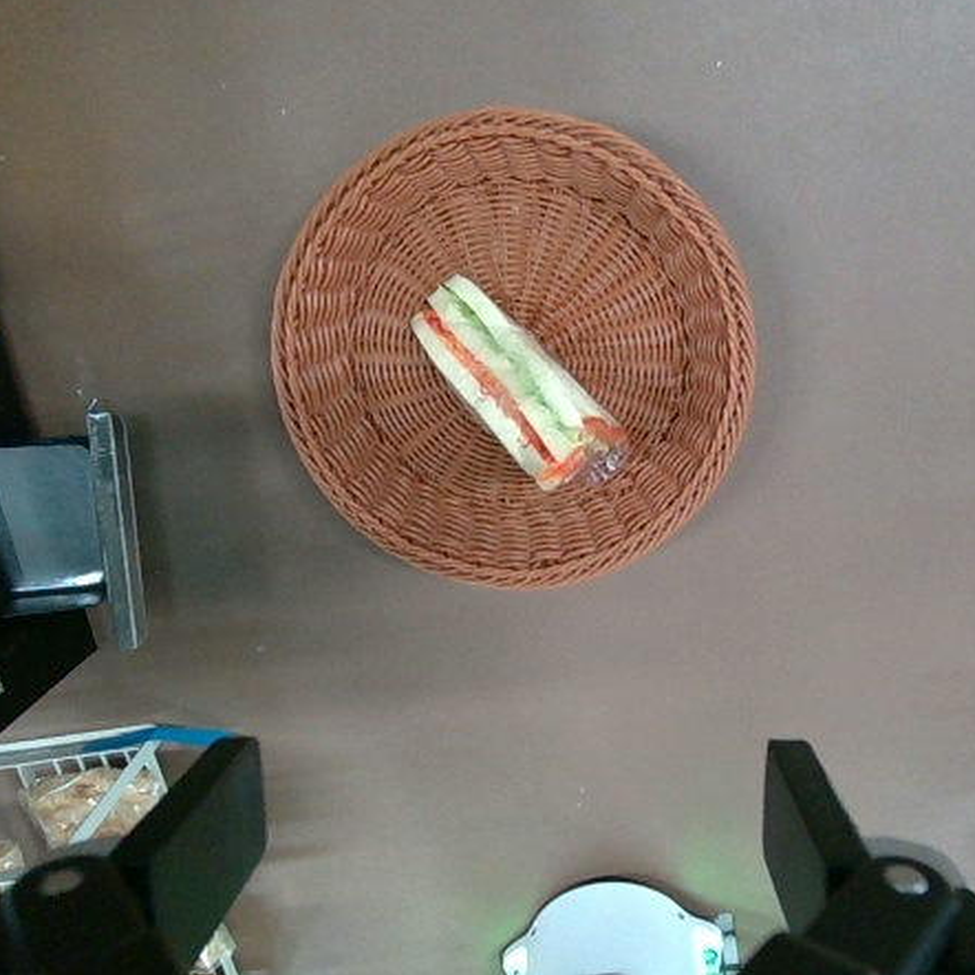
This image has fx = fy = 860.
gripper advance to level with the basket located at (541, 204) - 15.6 inches.
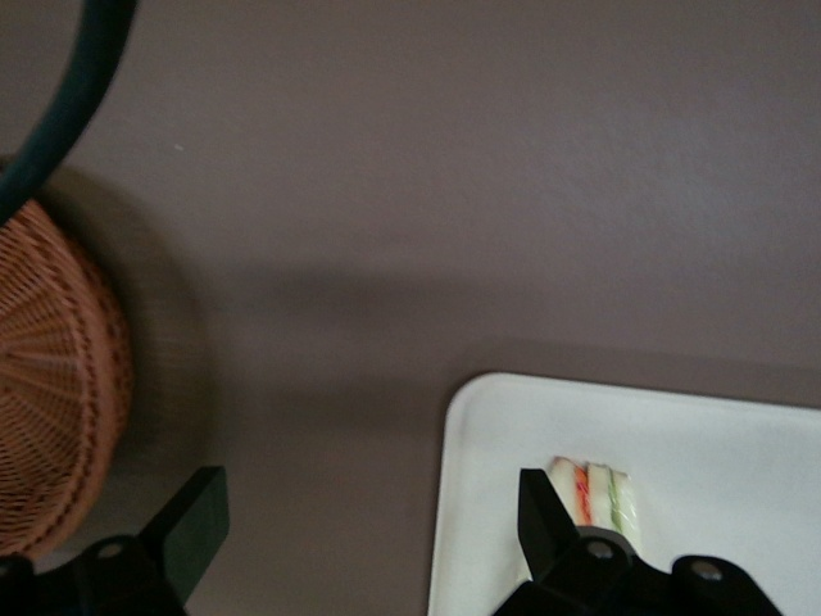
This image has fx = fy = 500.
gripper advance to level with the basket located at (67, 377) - 6.9 inches.
